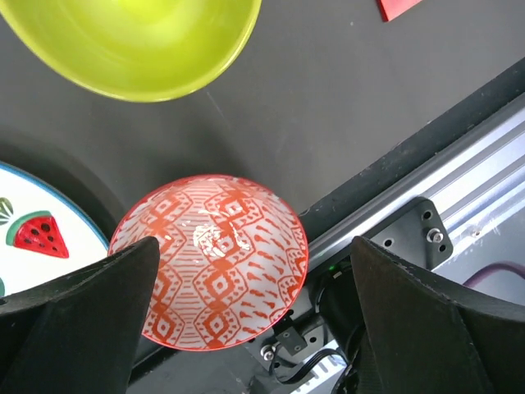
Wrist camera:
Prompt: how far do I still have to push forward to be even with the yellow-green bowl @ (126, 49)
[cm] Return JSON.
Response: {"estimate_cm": 9.3}

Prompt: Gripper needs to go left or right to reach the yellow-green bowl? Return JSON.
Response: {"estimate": "left"}

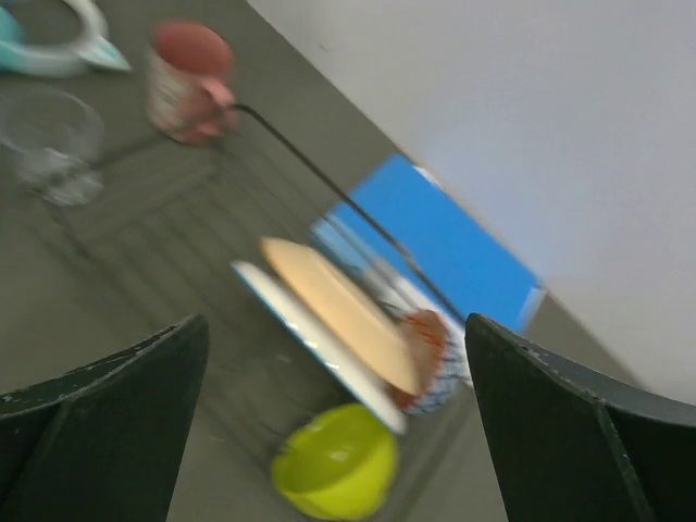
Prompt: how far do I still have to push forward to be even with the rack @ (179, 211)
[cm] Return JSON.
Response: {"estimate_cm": 29.5}

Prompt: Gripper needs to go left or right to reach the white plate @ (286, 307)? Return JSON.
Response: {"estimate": "left"}

